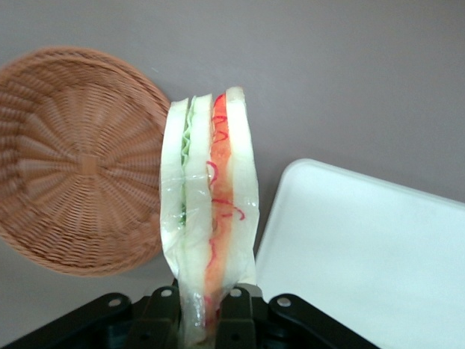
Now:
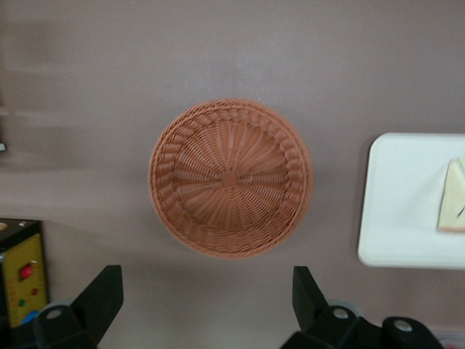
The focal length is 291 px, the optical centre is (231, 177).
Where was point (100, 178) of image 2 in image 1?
out of view
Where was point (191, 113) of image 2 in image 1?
[37, 57]
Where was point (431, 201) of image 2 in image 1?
[347, 261]
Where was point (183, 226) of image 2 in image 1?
[10, 217]
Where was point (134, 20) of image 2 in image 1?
out of view
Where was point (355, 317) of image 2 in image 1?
on the gripper
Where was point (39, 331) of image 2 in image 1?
on the gripper
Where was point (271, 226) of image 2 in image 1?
[130, 242]
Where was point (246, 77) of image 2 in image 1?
[143, 35]
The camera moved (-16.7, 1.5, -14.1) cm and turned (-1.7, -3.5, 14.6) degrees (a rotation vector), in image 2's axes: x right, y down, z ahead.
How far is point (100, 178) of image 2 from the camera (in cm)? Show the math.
Same point in image 1: out of view, so can't triangulate
Estimated depth ≈ 58.2 cm
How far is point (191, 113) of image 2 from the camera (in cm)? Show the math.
Same point in image 1: (37, 57)
Lens distortion: small
Without the rotation = (37, 57) rotated by (1.7, 3.5, -14.6) degrees = (36, 101)
Parallax in x = 36 - 191 = -155 px
Pixels from centre = 36 - 231 = -195 px
Depth = (focal length · move right - pixels from centre · move ahead) / parallax = (291 · (-16.7) - (-195) · (-14.1)) / (-155) = (-4859.7 - 2749.5) / (-155) = -7609.2 / (-155) = 49.1 cm
